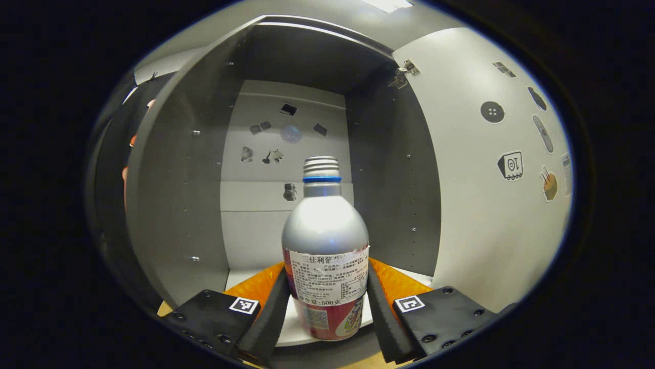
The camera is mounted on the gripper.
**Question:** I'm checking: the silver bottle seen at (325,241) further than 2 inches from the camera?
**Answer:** yes

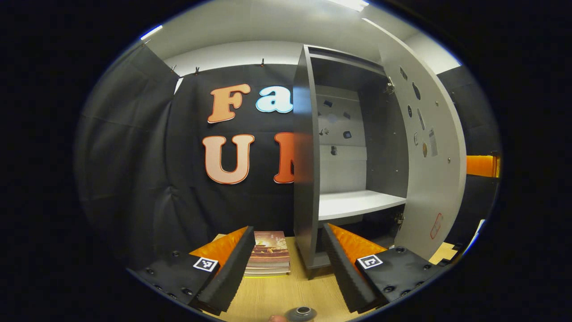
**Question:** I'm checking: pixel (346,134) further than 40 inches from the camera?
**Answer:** no

